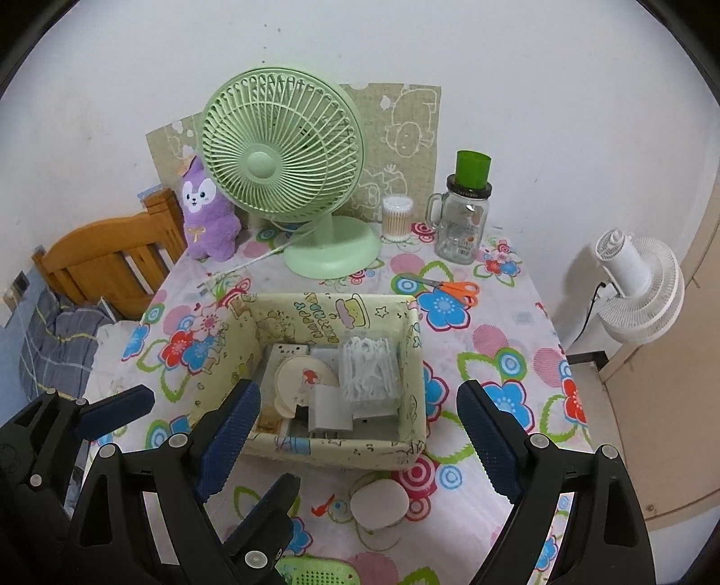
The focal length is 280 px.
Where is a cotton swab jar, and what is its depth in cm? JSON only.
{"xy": [397, 218], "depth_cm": 47.3}
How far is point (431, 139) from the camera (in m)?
0.433
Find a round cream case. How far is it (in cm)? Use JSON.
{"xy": [304, 380], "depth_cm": 29.0}
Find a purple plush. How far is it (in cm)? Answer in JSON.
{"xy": [207, 212], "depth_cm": 44.3}
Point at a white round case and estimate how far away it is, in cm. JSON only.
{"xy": [380, 502], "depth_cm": 21.7}
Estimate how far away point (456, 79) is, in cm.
33.6
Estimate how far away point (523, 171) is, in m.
0.453
